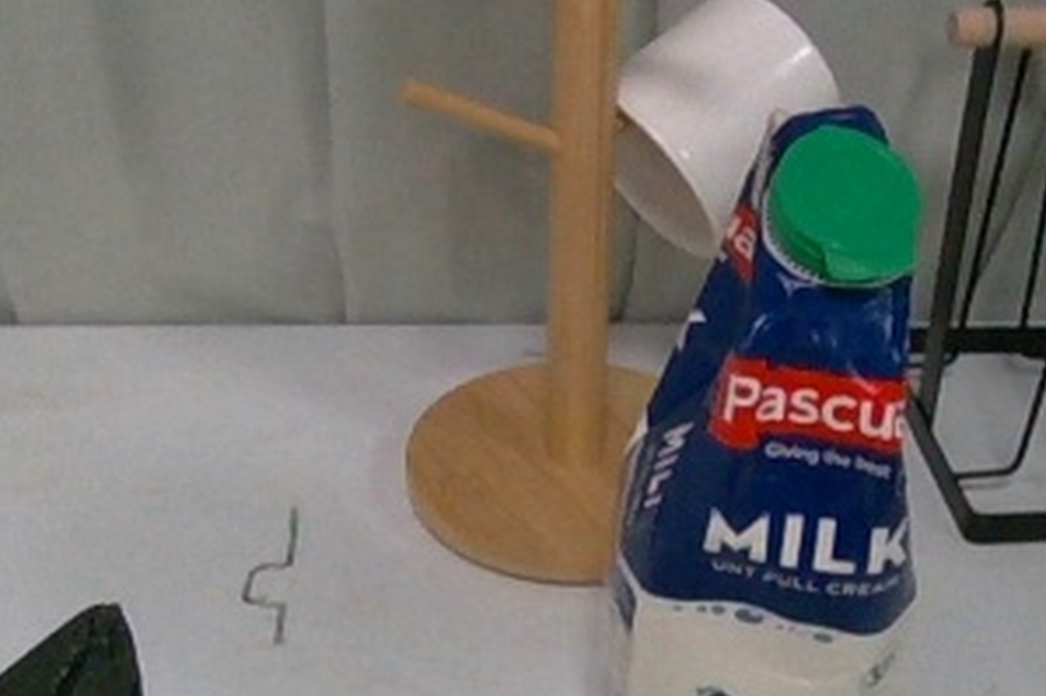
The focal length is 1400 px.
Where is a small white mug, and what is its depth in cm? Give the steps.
Pixel: (736, 64)
Edge pixels: (630, 205), (787, 17)
Apparent size = √((787 − 630)² + (205 − 17)²) = 245 px
Physical size ≈ 8.8 cm
Distance = focal length × physical size / apparent size = 1400 × 8.8 / 245 = 50.3 cm
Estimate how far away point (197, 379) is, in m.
0.59
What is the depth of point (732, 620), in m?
0.31
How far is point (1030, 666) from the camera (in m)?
0.46
